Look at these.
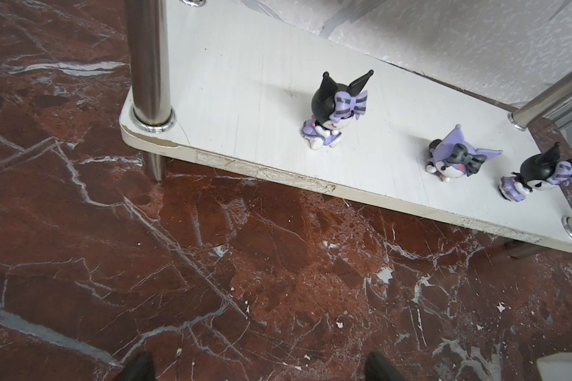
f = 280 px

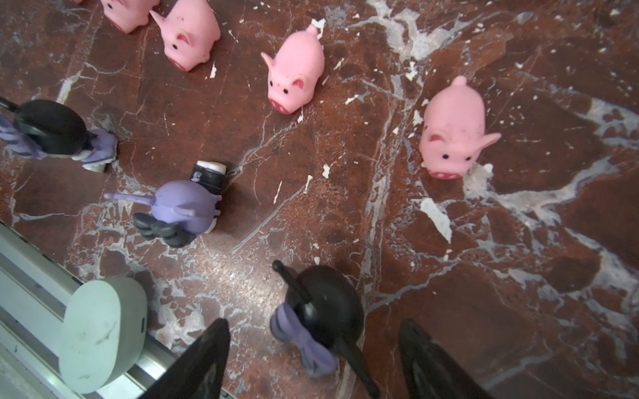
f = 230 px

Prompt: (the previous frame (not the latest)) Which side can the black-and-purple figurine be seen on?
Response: right

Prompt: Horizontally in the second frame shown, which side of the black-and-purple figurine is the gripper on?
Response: right

